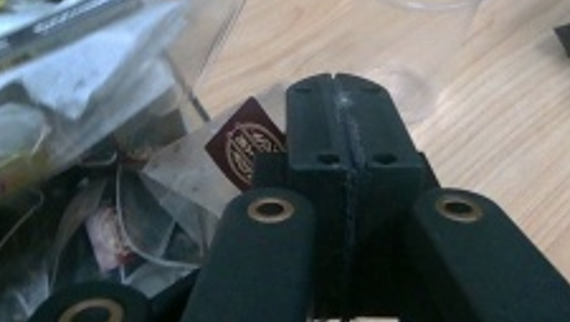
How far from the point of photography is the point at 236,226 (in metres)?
0.073

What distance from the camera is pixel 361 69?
296 millimetres

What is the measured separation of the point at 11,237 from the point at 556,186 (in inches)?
10.09

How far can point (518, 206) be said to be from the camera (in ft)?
0.931

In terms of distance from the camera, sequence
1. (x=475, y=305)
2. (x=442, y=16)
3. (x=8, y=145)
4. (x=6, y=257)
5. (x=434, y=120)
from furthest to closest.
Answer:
(x=434, y=120) → (x=442, y=16) → (x=6, y=257) → (x=8, y=145) → (x=475, y=305)

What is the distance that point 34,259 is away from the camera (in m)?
0.173

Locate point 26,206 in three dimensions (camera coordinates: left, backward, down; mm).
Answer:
(84, -180, 15)

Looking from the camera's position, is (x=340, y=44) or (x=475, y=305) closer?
(x=475, y=305)

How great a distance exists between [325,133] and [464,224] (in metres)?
0.029

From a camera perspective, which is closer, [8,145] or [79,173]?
[8,145]

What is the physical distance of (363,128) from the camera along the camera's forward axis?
93 mm

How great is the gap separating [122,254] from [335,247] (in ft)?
0.376

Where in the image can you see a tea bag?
(219,163)

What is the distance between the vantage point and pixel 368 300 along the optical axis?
0.089 m

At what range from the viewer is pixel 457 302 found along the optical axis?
62 millimetres

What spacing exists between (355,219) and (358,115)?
0.073ft

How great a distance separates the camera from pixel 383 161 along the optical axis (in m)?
0.085

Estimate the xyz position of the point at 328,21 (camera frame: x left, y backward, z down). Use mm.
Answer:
(-29, -368, -95)
